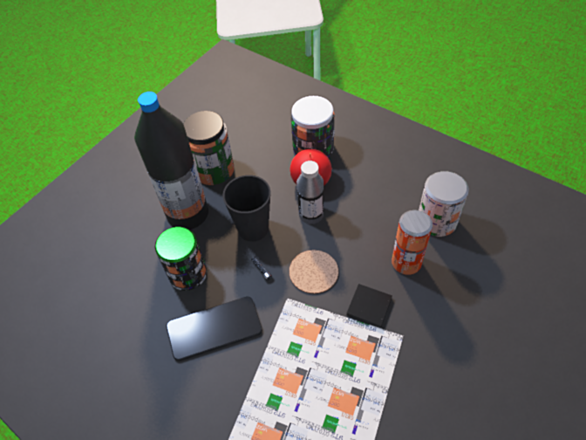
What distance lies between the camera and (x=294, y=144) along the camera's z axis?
1152 mm

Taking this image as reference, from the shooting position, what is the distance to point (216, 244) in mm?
1058

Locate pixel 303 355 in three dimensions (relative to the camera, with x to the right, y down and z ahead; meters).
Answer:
(0.016, 0.230, 0.921)

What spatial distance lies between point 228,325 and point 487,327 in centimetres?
44.2

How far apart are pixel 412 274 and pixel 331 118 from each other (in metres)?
0.347

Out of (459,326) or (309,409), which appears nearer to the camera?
(309,409)

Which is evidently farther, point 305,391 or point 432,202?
point 432,202

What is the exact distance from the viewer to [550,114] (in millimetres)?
2484

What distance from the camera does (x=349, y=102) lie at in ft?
4.160

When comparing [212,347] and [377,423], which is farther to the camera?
[212,347]

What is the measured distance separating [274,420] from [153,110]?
53.0cm

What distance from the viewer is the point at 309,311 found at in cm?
96.8

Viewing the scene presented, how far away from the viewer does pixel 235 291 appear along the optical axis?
99.7 centimetres

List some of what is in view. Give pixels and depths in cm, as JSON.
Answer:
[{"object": "phone", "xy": [214, 328], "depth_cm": 94.7}, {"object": "jar", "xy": [209, 147], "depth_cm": 104.8}, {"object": "cup", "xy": [248, 199], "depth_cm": 105.3}, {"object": "can", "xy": [181, 257], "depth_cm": 91.5}]

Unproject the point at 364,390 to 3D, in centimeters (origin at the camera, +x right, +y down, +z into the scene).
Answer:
(11.5, 27.5, 88.3)

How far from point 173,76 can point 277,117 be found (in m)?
1.715

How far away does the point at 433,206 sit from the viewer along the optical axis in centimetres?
97.7

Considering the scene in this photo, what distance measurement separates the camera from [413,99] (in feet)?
8.492
